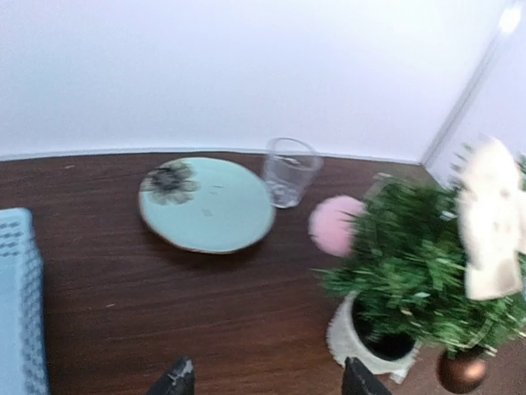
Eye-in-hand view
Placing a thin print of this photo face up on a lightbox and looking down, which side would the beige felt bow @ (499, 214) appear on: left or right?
right

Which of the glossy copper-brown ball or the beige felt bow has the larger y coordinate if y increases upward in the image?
the beige felt bow

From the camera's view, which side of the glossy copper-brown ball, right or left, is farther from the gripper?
right

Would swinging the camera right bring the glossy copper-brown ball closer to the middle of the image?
yes

